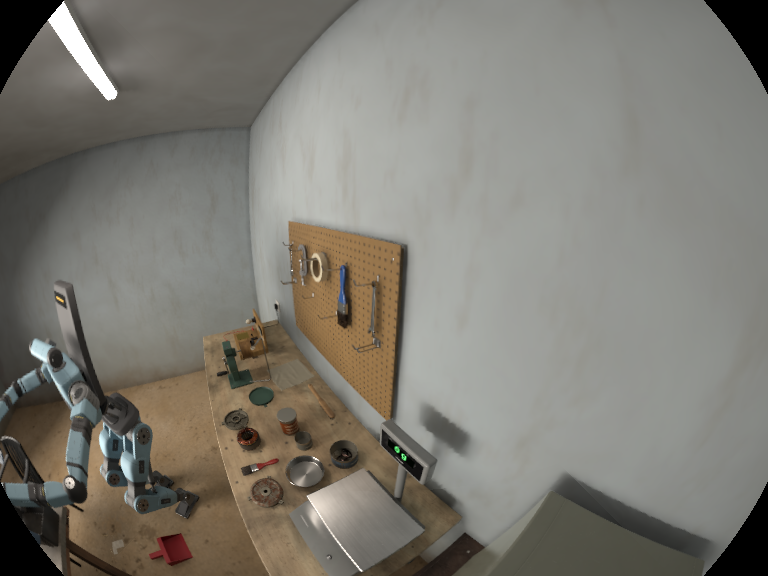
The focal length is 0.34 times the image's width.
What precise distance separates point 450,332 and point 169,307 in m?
2.904

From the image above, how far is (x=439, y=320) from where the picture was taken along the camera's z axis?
599 millimetres

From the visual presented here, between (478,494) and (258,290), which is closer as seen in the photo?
(478,494)

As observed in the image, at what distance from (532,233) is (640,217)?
19.2 centimetres

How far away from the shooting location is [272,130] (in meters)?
1.459

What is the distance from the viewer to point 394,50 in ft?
1.667

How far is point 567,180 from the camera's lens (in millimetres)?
312

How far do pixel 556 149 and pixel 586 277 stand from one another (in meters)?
0.210

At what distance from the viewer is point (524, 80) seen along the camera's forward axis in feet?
1.001

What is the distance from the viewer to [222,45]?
673 millimetres

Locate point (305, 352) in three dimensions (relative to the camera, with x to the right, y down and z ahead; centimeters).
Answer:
(-49.1, 40.3, 153.7)

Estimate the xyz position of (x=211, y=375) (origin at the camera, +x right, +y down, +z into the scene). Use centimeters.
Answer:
(-103.8, 52.6, 125.9)

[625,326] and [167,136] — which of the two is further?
[167,136]

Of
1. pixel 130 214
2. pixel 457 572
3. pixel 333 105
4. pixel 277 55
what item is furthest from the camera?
pixel 130 214

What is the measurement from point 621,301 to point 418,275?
0.451 meters

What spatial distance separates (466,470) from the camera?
593mm

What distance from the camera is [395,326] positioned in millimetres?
701

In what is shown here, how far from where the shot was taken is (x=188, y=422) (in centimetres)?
174.1

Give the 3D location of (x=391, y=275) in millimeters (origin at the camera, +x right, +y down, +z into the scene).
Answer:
(20, -33, 674)

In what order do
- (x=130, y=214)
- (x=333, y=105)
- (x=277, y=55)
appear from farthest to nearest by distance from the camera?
(x=130, y=214), (x=277, y=55), (x=333, y=105)

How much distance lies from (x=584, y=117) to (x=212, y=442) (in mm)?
2768

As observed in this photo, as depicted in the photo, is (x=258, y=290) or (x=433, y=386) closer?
(x=433, y=386)

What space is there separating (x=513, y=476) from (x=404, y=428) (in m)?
0.423
